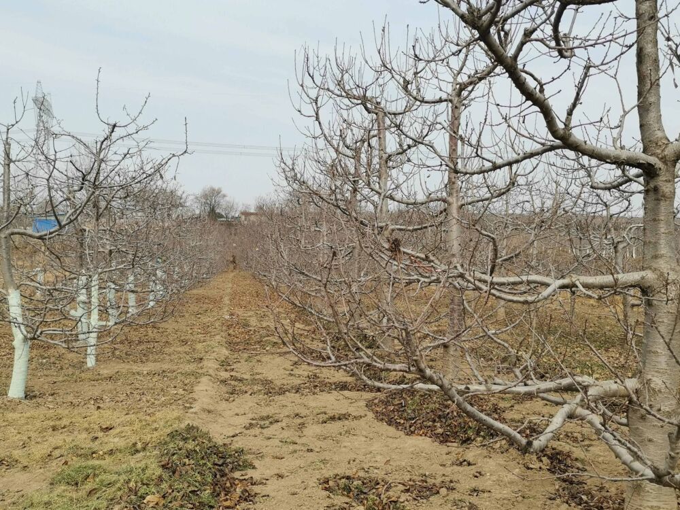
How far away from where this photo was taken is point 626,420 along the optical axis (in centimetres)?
343

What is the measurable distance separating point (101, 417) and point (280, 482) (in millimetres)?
2937

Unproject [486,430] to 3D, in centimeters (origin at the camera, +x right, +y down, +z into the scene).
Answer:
(170, 203, 591)

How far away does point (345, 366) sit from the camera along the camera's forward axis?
2.96 m

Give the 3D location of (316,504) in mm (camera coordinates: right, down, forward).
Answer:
(-202, 2154, 4406)

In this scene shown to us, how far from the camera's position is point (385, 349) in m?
2.72

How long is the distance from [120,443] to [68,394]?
8.90 feet

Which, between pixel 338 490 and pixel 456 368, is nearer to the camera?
pixel 338 490

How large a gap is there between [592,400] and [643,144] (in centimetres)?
162

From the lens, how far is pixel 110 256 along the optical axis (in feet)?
34.4

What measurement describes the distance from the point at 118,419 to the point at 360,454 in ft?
10.1

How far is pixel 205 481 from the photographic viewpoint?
4.67 meters

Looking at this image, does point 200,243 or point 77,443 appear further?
point 200,243

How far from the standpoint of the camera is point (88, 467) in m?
4.85

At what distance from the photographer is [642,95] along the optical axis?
10.5ft

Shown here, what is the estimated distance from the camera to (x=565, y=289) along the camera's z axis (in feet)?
10.2

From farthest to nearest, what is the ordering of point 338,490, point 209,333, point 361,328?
point 209,333, point 338,490, point 361,328

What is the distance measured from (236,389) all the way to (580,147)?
7006 mm

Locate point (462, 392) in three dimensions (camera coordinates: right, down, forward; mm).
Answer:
(679, 758, 2828)

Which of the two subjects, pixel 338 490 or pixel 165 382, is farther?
pixel 165 382

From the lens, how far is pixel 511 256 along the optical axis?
4441 millimetres

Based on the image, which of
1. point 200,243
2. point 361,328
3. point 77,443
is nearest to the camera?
point 361,328

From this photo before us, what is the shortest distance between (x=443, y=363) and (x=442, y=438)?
0.95m
